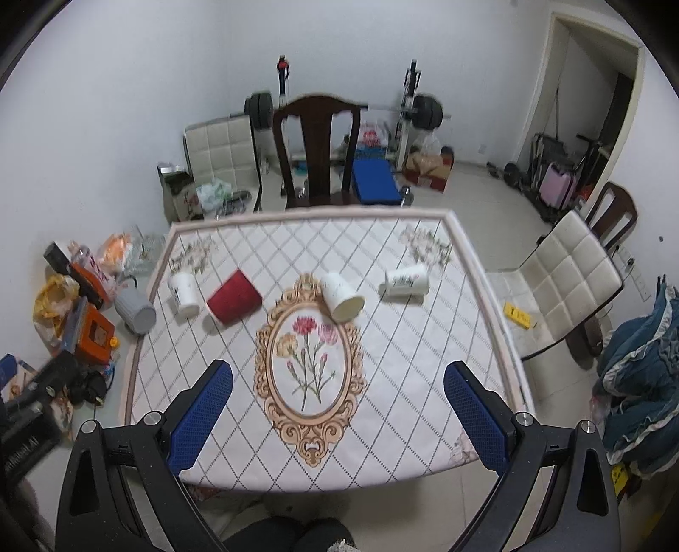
If the robot grabbed the white paper cup at (x=345, y=303) when it meant to grab the plain white cup at (x=182, y=284), did it err to the right or left?
A. right
B. left
Answer: A
Looking through the camera, which side of the white paper cup at (x=345, y=303) does the plain white cup at (x=182, y=284) not sit on, right or left?
A. right
B. left
Answer: A
